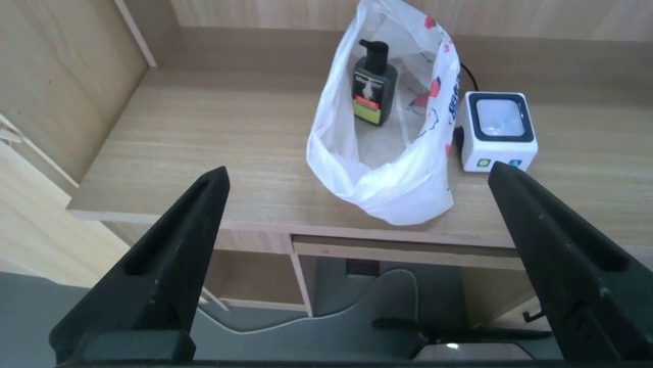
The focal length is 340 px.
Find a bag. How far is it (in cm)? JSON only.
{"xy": [386, 151], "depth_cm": 51.5}
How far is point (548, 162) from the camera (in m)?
0.504
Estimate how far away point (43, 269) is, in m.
0.916
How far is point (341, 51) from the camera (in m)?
0.492
